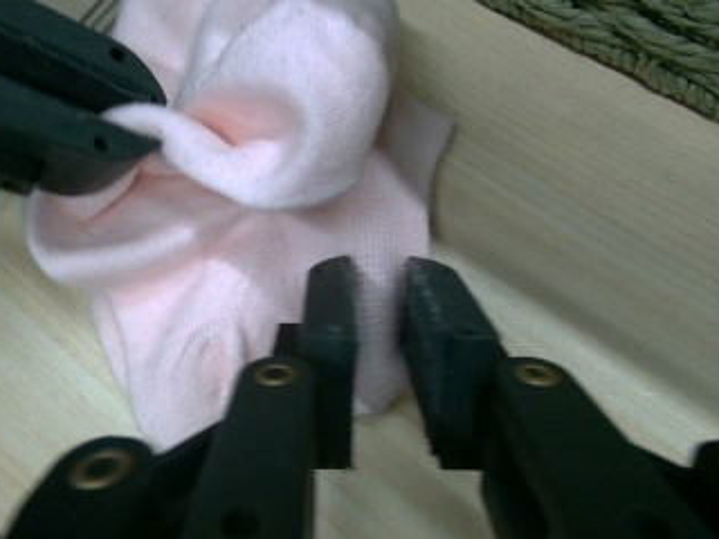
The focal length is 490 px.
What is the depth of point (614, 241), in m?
0.113
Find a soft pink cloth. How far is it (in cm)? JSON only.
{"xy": [281, 185], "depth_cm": 8.3}
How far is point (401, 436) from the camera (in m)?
0.111
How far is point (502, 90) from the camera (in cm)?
12.2
